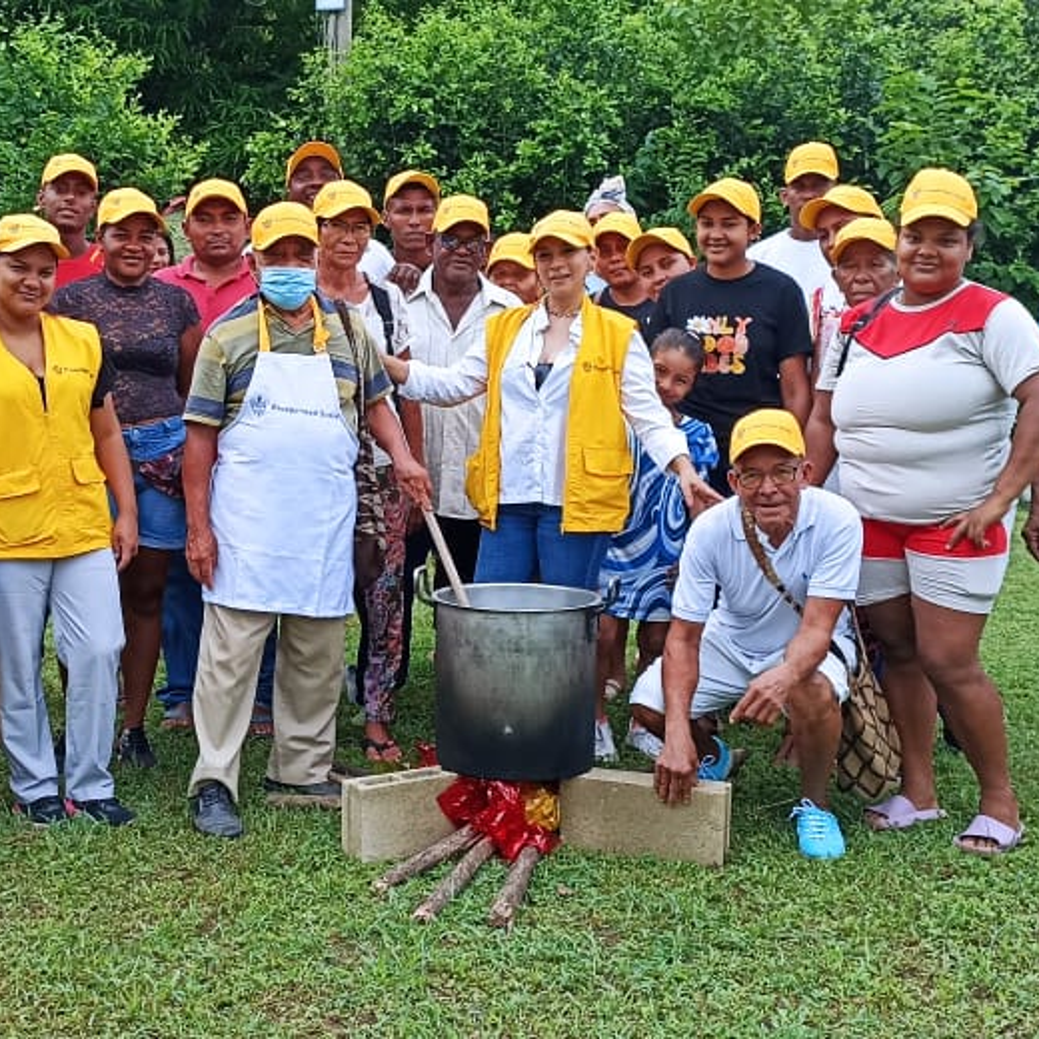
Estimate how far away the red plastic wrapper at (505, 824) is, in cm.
480.5
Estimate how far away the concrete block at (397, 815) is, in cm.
480.5
